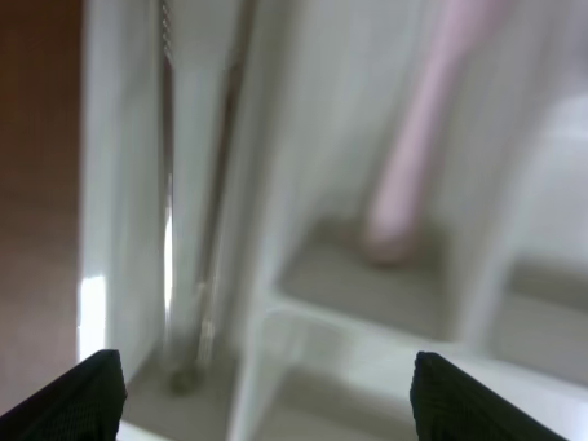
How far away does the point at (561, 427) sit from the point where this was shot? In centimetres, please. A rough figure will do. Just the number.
21
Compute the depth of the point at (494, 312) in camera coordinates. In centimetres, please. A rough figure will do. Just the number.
19
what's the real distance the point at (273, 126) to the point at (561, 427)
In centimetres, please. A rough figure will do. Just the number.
20
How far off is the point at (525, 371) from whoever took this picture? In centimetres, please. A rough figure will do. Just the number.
16
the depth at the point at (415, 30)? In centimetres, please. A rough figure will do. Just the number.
18
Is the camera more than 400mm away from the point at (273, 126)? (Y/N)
N
